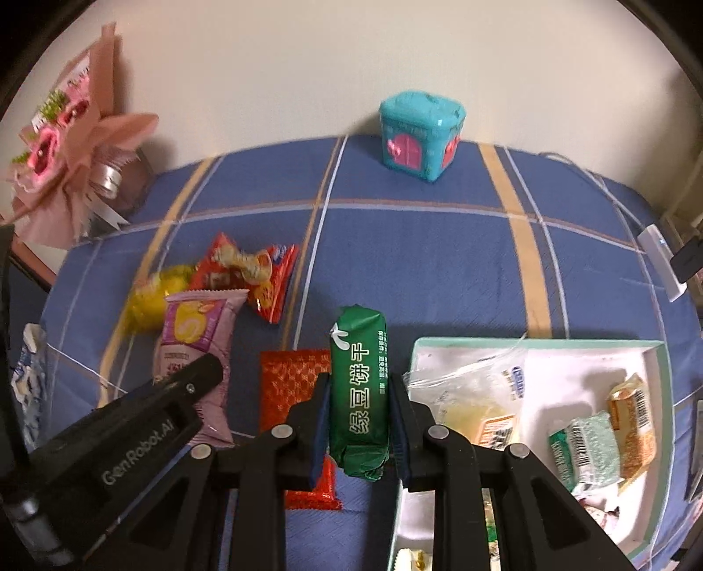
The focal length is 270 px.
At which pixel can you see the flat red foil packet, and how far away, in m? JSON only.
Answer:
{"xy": [290, 387], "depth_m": 0.188}

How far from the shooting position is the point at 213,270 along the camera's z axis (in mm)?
197

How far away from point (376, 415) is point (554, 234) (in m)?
0.279

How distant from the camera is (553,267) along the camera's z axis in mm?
218

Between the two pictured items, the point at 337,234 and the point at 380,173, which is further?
the point at 380,173

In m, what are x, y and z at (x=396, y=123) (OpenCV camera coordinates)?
(0.042, -0.191, 0.227)

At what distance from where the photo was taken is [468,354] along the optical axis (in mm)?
157

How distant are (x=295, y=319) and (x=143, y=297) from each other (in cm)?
14.9

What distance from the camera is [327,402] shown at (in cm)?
10.2

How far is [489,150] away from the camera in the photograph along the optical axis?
1.007ft

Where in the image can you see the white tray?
[655, 352]

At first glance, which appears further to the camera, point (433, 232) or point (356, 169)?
point (356, 169)

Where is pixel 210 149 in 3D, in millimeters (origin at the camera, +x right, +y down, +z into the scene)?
(-247, -271, 351)

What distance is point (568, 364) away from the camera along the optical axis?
0.177 m

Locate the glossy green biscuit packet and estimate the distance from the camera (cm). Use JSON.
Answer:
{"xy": [360, 387], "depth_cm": 11.0}

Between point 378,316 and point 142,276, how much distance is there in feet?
1.042

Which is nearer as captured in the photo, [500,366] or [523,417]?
[500,366]

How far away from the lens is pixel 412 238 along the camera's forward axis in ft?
0.799

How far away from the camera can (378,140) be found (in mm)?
327

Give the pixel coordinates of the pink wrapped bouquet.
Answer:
[66, 145]

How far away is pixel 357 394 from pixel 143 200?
0.505m
